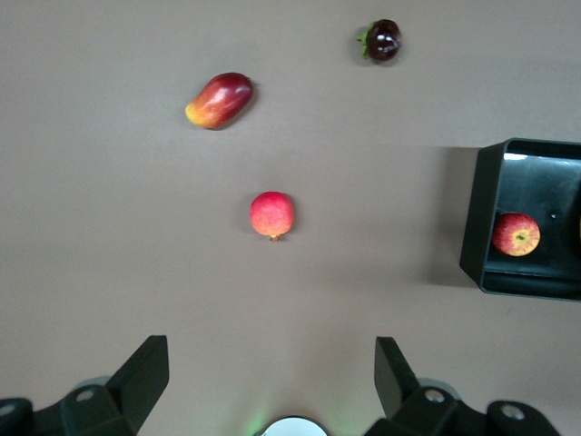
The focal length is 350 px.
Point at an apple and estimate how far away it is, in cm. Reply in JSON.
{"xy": [516, 234], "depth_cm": 57.0}
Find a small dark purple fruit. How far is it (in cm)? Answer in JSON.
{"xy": [383, 39], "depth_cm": 54.7}
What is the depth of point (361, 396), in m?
0.705
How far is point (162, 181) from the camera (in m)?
0.653
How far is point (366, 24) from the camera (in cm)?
59.0
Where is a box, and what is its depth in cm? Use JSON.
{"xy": [477, 218], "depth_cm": 59.2}
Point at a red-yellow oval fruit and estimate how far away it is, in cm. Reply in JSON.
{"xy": [219, 100], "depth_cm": 57.2}
